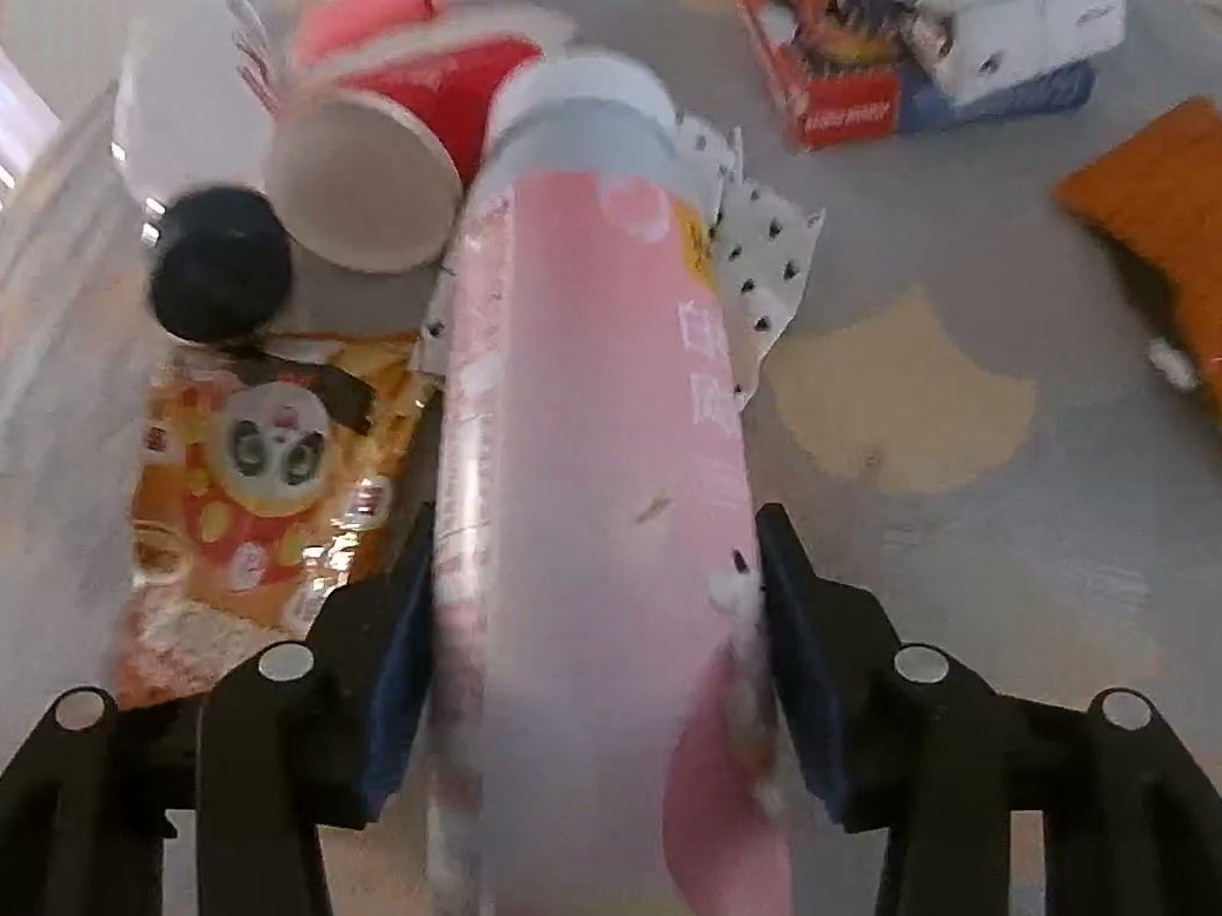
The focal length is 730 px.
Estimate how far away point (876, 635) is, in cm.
8.8
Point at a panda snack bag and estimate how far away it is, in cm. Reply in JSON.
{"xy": [271, 459], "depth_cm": 15.8}
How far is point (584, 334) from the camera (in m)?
0.117
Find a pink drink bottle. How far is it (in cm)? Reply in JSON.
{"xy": [611, 869], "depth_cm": 7.2}
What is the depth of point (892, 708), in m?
0.075
